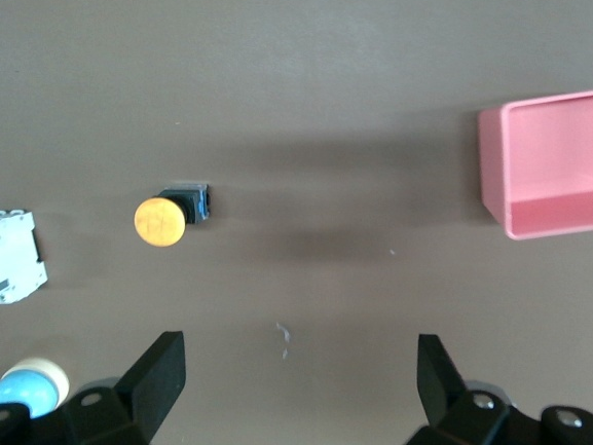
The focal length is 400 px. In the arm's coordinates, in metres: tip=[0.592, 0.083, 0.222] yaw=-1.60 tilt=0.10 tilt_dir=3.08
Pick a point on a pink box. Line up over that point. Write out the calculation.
Pink box: at (569, 159)
Going straight down, the gripper lands at: (318, 212)
Error right in the picture ≈ 0.239 m
Error up in the picture ≈ 0.048 m
Picture right, in the arm's axes = (cos(yaw), sin(yaw)) = (cos(-1.60), sin(-1.60)) = (-0.029, -1.000)
Picture up, in the arm's axes = (-sin(yaw), cos(yaw)) = (1.000, -0.029)
Move = error right × picture right + error up × picture up = 0.239 × (-0.029, -1.000) + 0.048 × (1.000, -0.029) = (0.041, -0.240) m
New position = tip + move = (0.592, 0.083) + (0.041, -0.240) = (0.633, -0.157) m
Length of the move = √(0.041² + (-0.240)²) = 0.243 m
Lined up before moving (within 0.02 m)? 0.243 ≥ 0.02, so no
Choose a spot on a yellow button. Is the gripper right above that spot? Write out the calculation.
Yellow button: at (158, 216)
Going straight down, the gripper lands at: (318, 212)
Error right in the picture ≈ -0.121 m
Error up in the picture ≈ 0.017 m
Picture right, in the arm's axes = (cos(yaw), sin(yaw)) = (cos(-1.60), sin(-1.60)) = (-0.029, -1.000)
Picture up, in the arm's axes = (-sin(yaw), cos(yaw)) = (1.000, -0.029)
Move = error right × picture right + error up × picture up = -0.121 × (-0.029, -1.000) + 0.017 × (1.000, -0.029) = (0.021, 0.121) m
New position = tip + move = (0.592, 0.083) + (0.021, 0.121) = (0.613, 0.204) m
Length of the move = √(0.021² + 0.121²) = 0.123 m
Lined up (within 0.02 m)? 0.123 ≥ 0.02, so no
